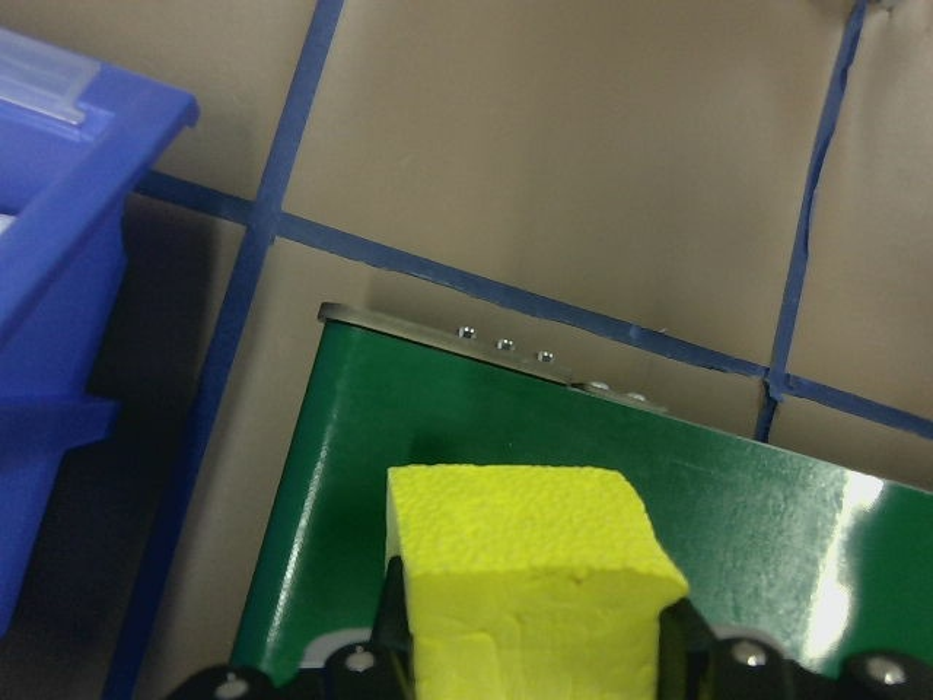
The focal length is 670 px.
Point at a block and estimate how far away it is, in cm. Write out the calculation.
Position in the image: (531, 584)
Edges: (403, 581), (685, 581)
Span in the image = 685 - 403 = 282 px
Real span ~ 5.5 cm
Distance = focal length * real span / span in the image = 670 * 5.5 / 282 = 13.1 cm
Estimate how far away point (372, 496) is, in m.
0.201
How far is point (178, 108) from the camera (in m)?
0.208
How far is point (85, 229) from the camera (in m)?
0.164
